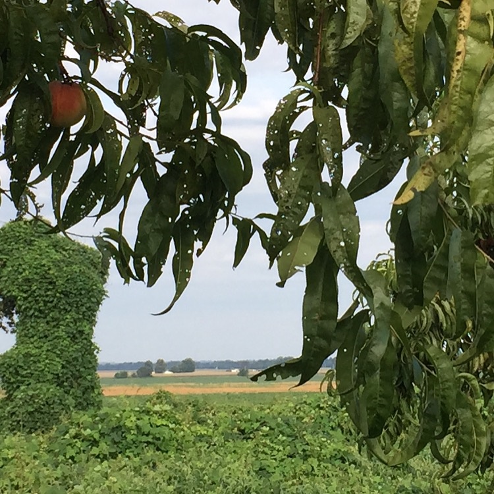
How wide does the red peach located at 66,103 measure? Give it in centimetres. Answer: It's about 6.5 cm across.
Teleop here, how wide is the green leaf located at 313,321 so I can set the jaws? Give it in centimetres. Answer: Close to 3.5 cm.
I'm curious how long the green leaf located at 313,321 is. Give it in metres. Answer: About 0.139 m.
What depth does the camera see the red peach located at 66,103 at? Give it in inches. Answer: It's about 58.4 in away.
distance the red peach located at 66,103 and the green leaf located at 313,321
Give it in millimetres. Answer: My estimate is 611 mm.
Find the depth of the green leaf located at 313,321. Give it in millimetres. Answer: 1052 mm or so.
